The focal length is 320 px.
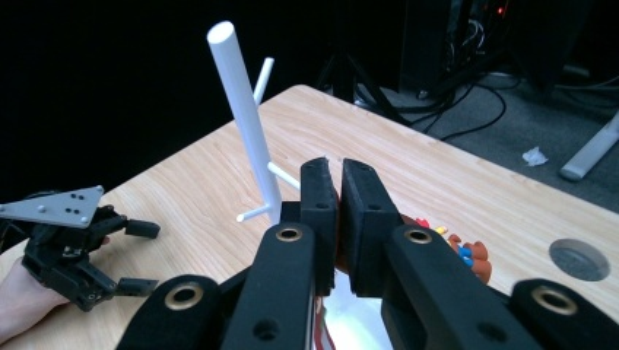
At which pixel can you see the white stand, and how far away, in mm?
(244, 115), 251 mm

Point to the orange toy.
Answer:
(476, 257)

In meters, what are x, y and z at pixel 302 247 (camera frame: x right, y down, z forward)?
(-0.001, 0.016, 0.069)

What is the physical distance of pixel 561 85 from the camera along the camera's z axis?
5.068 feet

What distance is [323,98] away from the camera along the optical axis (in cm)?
62.3

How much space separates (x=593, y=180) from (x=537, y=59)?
55.0 centimetres

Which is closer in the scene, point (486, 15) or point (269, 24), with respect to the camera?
point (269, 24)

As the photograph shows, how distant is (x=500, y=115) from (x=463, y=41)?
1.378 feet

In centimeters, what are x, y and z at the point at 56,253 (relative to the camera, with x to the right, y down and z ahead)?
(-25.7, 8.0, 32.0)

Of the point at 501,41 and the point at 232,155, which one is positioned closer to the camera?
the point at 232,155

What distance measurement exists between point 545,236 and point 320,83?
1.233 metres

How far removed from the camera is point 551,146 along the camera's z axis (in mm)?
1284

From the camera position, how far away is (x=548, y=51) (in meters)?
1.253

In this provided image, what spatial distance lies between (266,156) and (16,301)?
0.300 meters

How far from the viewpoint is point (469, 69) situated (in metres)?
1.550

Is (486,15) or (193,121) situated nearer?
(193,121)

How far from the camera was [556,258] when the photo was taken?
33.5 centimetres

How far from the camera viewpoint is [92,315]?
36.4cm

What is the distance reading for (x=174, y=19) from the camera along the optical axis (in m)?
0.916
